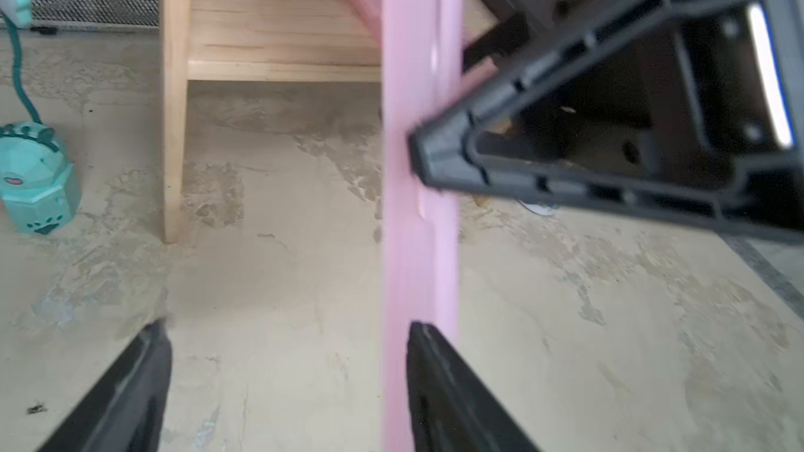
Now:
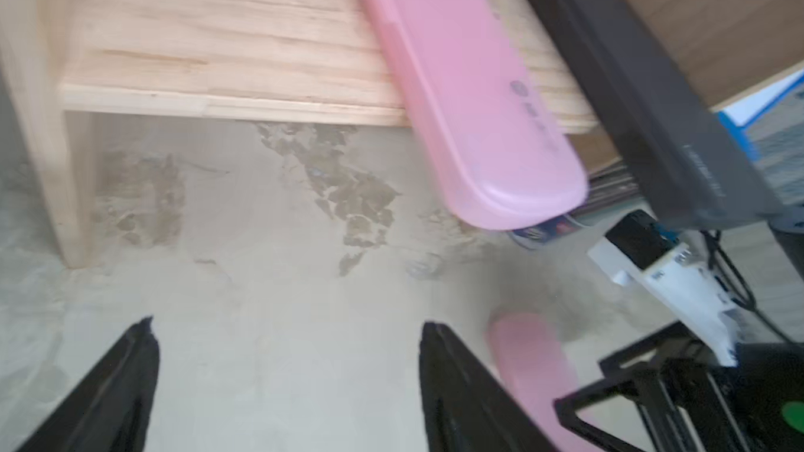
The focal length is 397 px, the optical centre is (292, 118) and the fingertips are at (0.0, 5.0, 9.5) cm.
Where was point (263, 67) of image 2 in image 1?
[298, 48]
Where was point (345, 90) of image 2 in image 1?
[351, 57]
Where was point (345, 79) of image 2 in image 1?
[351, 52]
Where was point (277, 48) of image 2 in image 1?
[305, 38]
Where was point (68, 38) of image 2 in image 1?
[188, 39]
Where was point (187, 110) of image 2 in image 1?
[257, 73]
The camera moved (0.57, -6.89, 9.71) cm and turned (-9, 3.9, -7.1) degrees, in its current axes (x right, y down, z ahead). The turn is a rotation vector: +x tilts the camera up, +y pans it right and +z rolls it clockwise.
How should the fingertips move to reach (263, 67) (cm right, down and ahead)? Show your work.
Match in image 1: (298, 48)
Lens distortion: small
Corrected for the turn = (298, 48) rotated by (9, -3.9, 7.1) degrees = (284, -19)
Disparity in y = -19 - 67 = -86 px
Pixels from centre = -19 - 118 = -137 px
Depth = (focal length * move down - pixels from centre * move ahead) / disparity = (397 * (-6.89) - (-137) * 9.71) / (-86) = (-2735.33 - (-1330.27)) / (-86) = -1405.06 / (-86) = 16.3 cm
Right of the camera = (x - centre x) * depth / focal length = (263 - 292) * 16.3 / 397 = -1.2 cm
Down from the camera = (y - centre y) * depth / focal length = (67 - 118) * 16.3 / 397 = -2.1 cm
From the fingertips = (right, down, depth) - fingertips = (-1.2, -2.1, 16.3) - (0.0, 5.0, 9.5) = (-1.2, -7.1, 6.8) cm
Would closing now pinch that exact spot? no
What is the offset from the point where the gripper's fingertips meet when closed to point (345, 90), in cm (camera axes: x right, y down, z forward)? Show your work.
Match in image 1: (351, 57)
Lens distortion: small
Corrected for the turn = (351, 57) rotated by (9, -3.9, 7.1) degrees = (336, -2)
Disparity in y = -2 - 90 = -92 px
Pixels from centre = -2 - 118 = -120 px
Depth = (focal length * move down - pixels from centre * move ahead) / disparity = (397 * (-6.89) - (-120) * 9.71) / (-92) = (-2735.33 - (-1165.2)) / (-92) = -1570.13 / (-92) = 17.1 cm
Right of the camera = (x - centre x) * depth / focal length = (345 - 292) * 17.1 / 397 = 2.3 cm
Down from the camera = (y - centre y) * depth / focal length = (90 - 118) * 17.1 / 397 = -1.2 cm
From the fingertips = (right, down, depth) - fingertips = (2.3, -1.2, 17.1) - (0.0, 5.0, 9.5) = (2.3, -6.2, 7.6) cm
Would closing now pinch that exact spot? no
